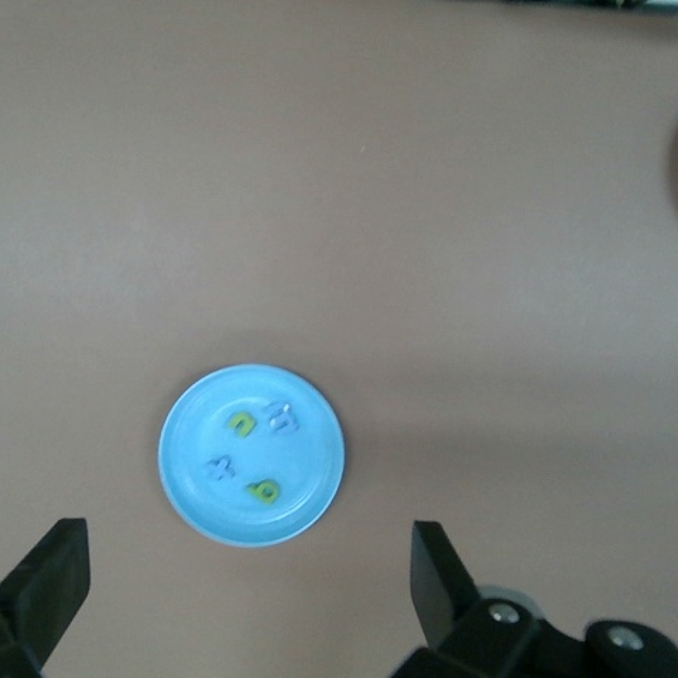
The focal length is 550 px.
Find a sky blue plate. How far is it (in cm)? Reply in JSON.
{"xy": [308, 459], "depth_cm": 61.3}
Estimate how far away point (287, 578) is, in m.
0.63
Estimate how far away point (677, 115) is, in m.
0.60
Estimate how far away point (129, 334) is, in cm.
60.9
